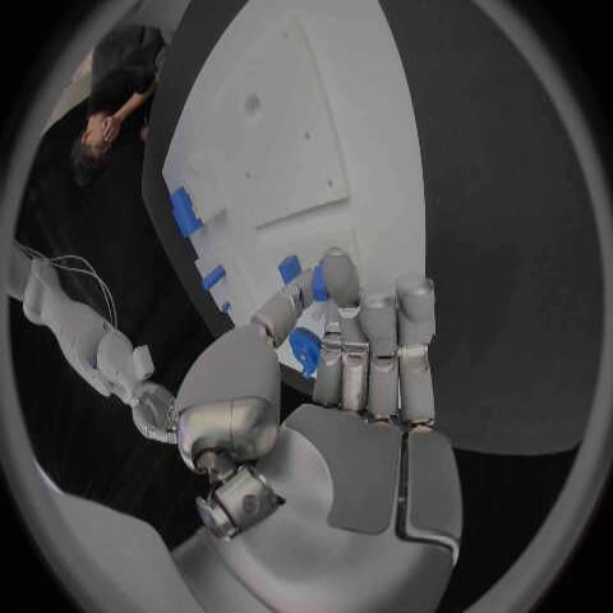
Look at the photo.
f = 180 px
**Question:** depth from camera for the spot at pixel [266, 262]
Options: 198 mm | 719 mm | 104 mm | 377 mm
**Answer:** 198 mm

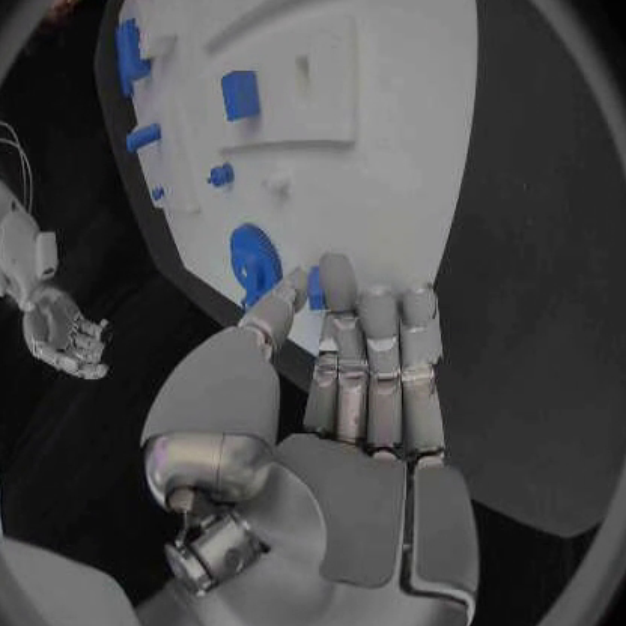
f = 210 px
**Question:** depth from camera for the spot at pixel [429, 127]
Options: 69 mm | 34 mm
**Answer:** 69 mm

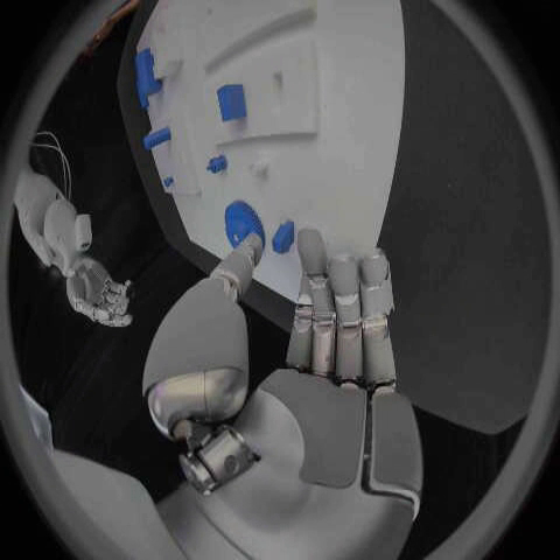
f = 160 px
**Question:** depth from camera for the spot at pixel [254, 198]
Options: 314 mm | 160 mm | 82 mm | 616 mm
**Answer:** 160 mm

